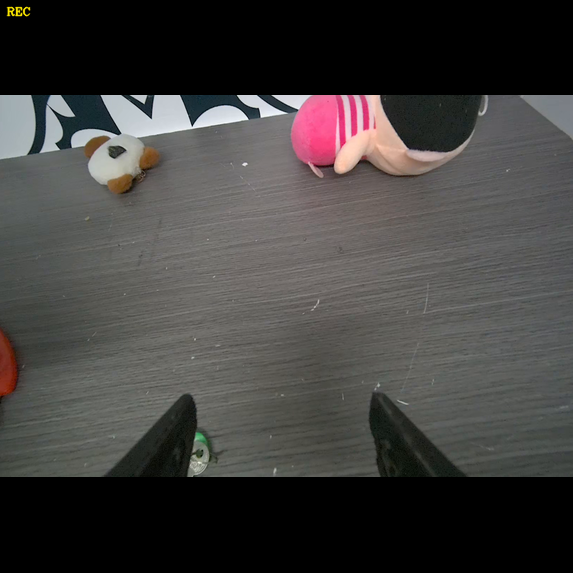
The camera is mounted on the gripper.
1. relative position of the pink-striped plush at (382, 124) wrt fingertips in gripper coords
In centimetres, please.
10.1 centimeters to the right, 10.2 centimeters up, 20.9 centimeters forward
